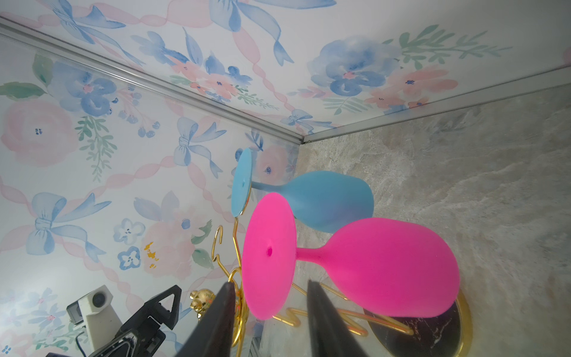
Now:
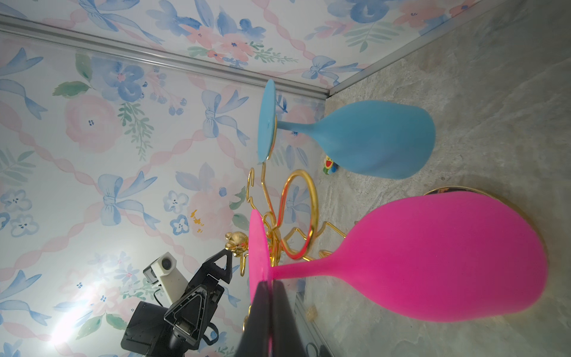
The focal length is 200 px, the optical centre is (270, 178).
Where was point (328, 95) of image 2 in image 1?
[303, 141]
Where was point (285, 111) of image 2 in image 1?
[260, 149]
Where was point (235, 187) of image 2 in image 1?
[201, 220]
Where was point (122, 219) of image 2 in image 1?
[55, 247]
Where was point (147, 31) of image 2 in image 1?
[128, 52]
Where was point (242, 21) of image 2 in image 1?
[230, 68]
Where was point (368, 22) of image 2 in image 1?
[344, 95]
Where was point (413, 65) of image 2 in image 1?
[378, 138]
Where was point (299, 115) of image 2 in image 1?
[273, 155]
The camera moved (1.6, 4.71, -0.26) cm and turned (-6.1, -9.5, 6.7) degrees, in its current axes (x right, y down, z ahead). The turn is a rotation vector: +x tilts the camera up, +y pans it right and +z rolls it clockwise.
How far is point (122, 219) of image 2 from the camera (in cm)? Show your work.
In image 1: (55, 247)
Lens distortion: small
With the camera's turn undone = (55, 247) rotated by (6.1, 9.5, -6.7) degrees = (128, 235)
Parallax in y = 235 - 219 = 16 px
Pixels from centre = 235 - 178 = 57 px
Depth = (focal length × move down - pixels from centre × move ahead) / parallax = (200 × 4.71 - 57 × (-0.26)) / 16 = (942 - (-14.82)) / 16 = 956.82 / 16 = 59.8 cm
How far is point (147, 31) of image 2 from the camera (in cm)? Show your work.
In image 1: (128, 52)
Lens distortion: small, but non-square pixels can throw off triangulation
Estimated depth ≈ 50.2 cm
